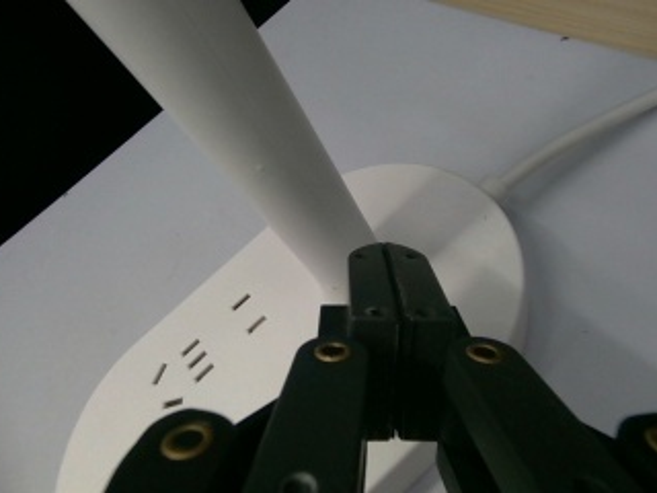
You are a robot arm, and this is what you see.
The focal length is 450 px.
### How far does the camera sit from point (426, 391)?
~3.0 inches.

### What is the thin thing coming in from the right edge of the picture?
It is a white cable.

### From where this photo was taken, how far away is the stem near (233, 124)?
~3.3 inches.

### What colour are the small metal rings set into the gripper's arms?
Brass or gold

### how much behind point (191, 126) is point (327, 72)
~7.6 inches.

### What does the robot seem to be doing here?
Reaching toward a white base with socket slots, gripper closed

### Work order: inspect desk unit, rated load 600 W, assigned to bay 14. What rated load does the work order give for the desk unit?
The work order gives a rated load of 600 W.

### Work out how far point (376, 140) is from the camera's viewpoint.
~9.0 inches.

